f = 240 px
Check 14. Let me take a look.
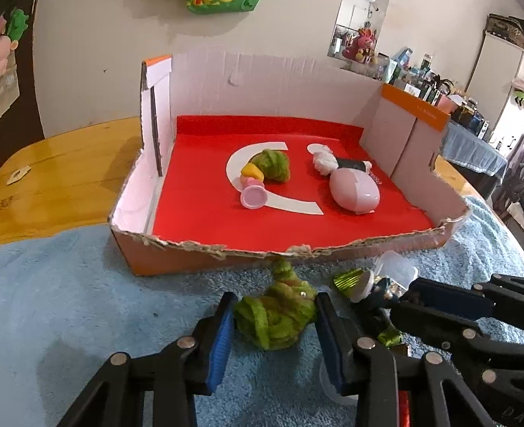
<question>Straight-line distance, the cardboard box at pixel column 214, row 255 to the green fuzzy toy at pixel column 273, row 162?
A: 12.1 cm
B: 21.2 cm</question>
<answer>A</answer>
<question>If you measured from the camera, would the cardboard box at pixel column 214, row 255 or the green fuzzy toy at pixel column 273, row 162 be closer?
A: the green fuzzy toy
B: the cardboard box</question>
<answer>B</answer>
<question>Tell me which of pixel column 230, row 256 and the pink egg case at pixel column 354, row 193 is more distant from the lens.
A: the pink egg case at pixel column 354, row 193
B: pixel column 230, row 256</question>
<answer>A</answer>
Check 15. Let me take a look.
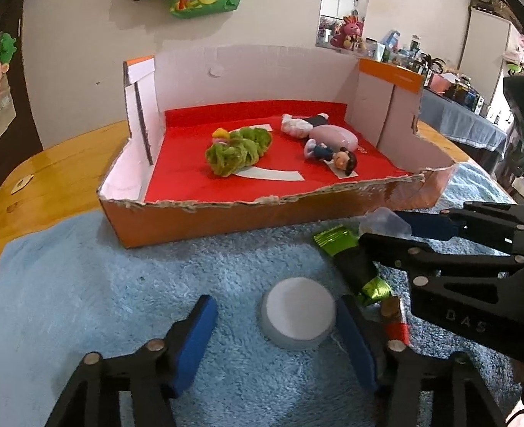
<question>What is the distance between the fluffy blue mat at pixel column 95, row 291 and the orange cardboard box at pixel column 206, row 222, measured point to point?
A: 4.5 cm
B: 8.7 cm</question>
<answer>B</answer>
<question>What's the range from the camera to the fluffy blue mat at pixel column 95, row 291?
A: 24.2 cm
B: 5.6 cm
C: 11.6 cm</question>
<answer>C</answer>
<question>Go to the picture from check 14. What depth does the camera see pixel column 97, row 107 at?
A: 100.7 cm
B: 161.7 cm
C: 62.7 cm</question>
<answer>A</answer>
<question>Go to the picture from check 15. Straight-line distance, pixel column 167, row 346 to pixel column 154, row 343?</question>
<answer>0.5 cm.</answer>
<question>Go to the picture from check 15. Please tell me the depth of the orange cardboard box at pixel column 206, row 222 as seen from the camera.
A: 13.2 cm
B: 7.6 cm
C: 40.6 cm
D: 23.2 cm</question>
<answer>A</answer>
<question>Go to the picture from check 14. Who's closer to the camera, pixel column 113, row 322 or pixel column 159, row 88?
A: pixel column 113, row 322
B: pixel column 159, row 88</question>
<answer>A</answer>
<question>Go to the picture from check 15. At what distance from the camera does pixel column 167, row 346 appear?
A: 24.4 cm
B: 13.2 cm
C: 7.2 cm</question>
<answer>C</answer>
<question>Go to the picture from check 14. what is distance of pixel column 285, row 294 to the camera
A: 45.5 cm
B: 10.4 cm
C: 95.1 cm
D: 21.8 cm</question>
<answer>B</answer>
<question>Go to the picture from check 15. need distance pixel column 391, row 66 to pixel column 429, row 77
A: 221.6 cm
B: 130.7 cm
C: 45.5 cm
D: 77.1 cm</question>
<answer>B</answer>
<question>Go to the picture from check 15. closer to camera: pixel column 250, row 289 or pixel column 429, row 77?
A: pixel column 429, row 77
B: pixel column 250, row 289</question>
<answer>B</answer>
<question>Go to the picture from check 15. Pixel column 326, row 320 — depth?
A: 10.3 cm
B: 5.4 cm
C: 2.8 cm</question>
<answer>A</answer>
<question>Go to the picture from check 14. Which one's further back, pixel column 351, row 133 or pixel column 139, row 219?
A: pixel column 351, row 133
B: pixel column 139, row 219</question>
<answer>A</answer>
